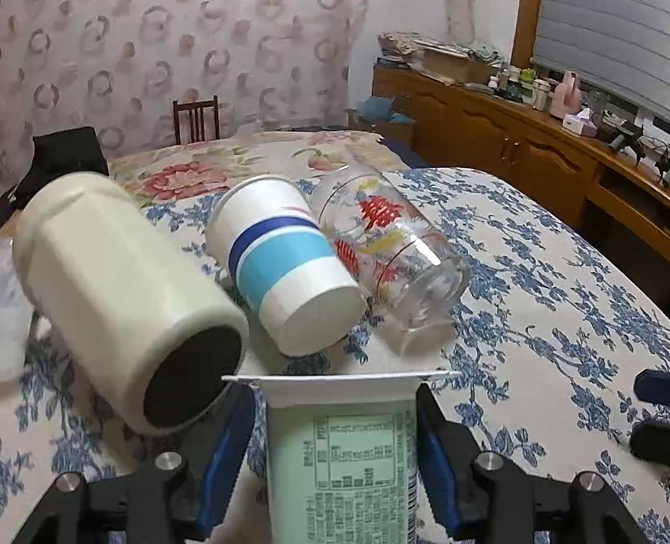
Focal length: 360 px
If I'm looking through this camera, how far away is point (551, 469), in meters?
The camera is 0.137 m from point (551, 469).
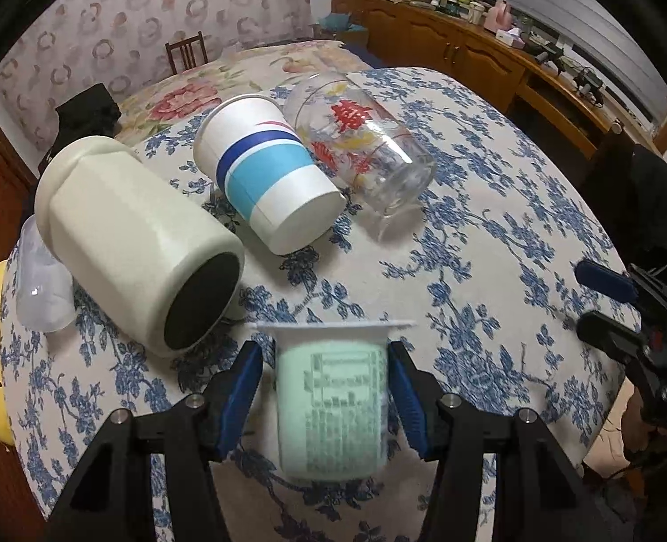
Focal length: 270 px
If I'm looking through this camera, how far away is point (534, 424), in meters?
The camera is 0.055 m from point (534, 424).
